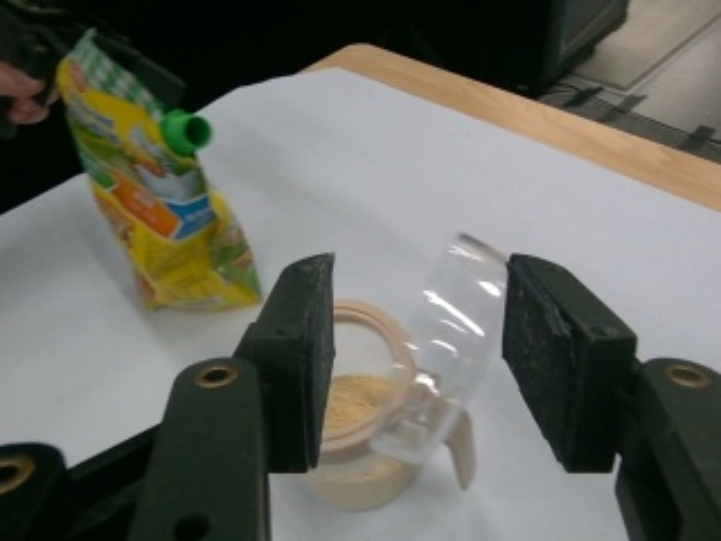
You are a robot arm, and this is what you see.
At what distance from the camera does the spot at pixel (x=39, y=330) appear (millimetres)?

400 millimetres

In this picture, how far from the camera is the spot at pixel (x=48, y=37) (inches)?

12.7 inches

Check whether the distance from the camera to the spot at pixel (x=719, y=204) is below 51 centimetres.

yes

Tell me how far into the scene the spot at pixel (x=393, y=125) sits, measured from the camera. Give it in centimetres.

51.7 centimetres

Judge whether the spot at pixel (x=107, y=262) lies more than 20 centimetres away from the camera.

yes

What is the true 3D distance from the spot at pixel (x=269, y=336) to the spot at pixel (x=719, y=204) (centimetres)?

45.3 centimetres

